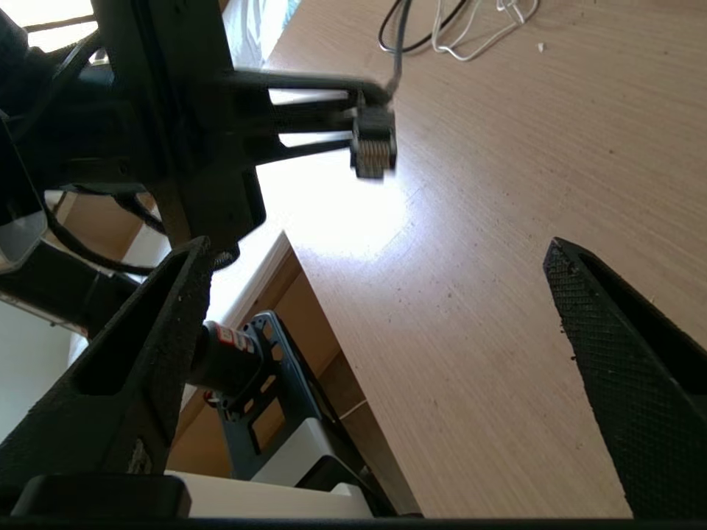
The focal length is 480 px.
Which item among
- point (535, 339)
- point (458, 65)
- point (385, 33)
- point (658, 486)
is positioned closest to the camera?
point (658, 486)

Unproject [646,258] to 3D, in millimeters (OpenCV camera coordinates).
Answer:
(189, -5, 310)

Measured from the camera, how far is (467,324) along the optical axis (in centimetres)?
40.6

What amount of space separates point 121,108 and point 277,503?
0.32m

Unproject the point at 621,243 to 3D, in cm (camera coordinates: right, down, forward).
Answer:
(18.2, -1.5, 32.6)

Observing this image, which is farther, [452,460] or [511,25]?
[511,25]

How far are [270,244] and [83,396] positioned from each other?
4.274 ft

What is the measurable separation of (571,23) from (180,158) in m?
0.40

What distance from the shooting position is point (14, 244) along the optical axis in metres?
0.13

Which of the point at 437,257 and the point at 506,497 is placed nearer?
the point at 506,497

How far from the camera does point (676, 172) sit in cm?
31.3

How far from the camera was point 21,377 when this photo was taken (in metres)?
1.87

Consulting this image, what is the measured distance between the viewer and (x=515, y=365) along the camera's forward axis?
35.7 cm

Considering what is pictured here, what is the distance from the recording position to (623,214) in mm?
332

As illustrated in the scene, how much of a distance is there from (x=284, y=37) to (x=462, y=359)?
864 millimetres

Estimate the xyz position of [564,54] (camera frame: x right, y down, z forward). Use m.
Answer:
(0.186, -0.185, 0.422)

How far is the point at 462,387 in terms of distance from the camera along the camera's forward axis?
386 mm

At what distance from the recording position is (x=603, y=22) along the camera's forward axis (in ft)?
1.31

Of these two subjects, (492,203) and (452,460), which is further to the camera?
(492,203)

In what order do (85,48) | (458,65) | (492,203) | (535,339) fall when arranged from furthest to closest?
(458,65) → (492,203) → (535,339) → (85,48)

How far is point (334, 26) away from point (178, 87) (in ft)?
2.47

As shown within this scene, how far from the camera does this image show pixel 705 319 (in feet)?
0.90

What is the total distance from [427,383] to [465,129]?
25.7cm
